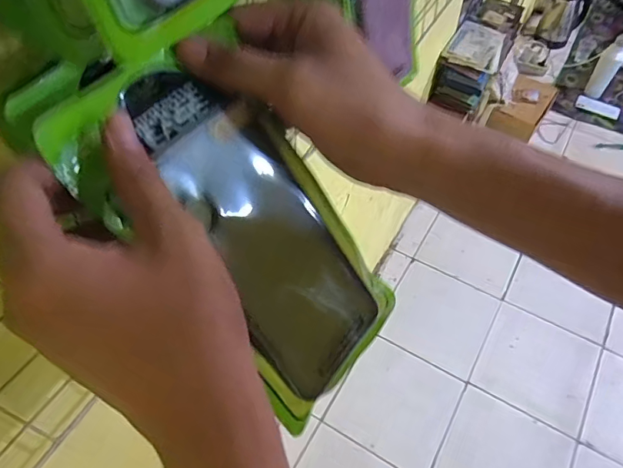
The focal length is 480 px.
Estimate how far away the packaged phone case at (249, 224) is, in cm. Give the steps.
Endpoints: (107, 80), (358, 359)
True span ≈ 19.8 cm
Span in pixels = √((358 − 107)² + (359 − 80)²) = 375 px
Depth = focal length × true span ÷ span in pixels = 480 × 19.8 ÷ 375 = 25.3 cm
